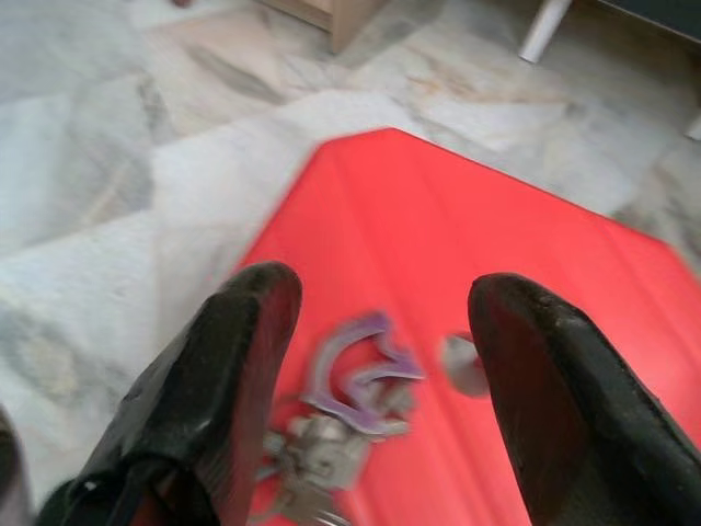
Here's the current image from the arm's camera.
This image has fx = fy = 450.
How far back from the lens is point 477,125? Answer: Close to 34.4 inches.
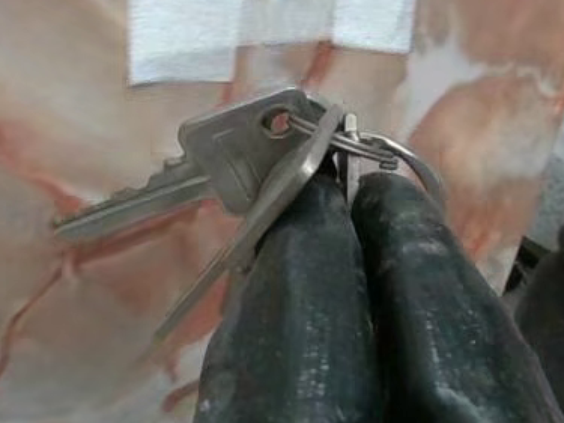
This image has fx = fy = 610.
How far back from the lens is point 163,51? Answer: Close to 6.5 inches.
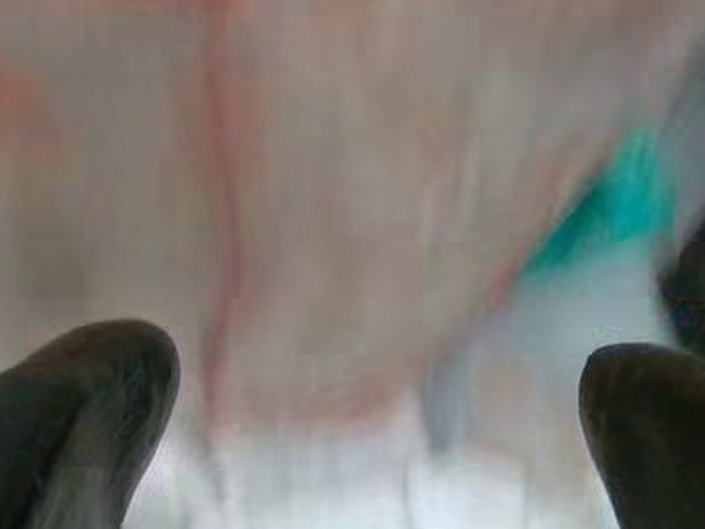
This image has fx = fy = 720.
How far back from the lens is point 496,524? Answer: Close to 30.1 inches.
